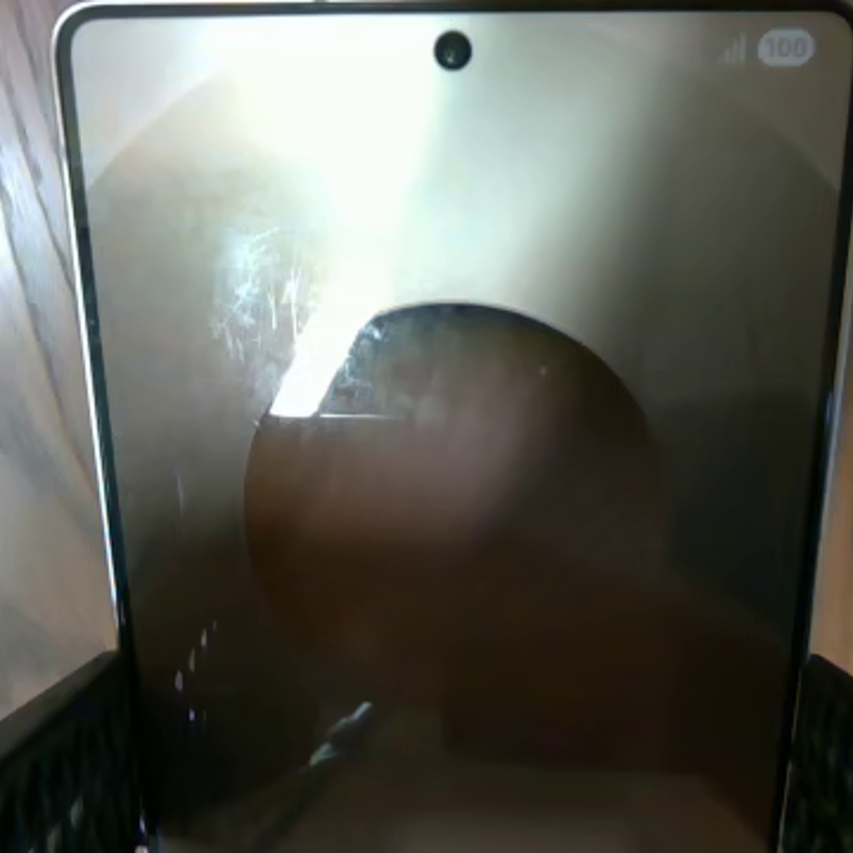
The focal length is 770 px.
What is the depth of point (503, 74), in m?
0.077
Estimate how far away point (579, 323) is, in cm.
8.4
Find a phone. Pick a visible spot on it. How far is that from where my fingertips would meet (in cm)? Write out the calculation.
Where the fingertips would meet: at (468, 700), depth ≈ 9.5 cm
Phone: at (465, 223), depth ≈ 8.1 cm
Ahead = object depth − fingertip depth = 8.1 − 9.5 = -1.4 cm
Right of the fingertips ≈ 0.0 cm
Down from the fingertips ≈ -5.5 cm
Straight-line distance = √(ahead² + right² + down²) = √((-1.4)² + 0.0² + (-5.5)²) = 5.7 cm
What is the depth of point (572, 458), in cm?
8.7
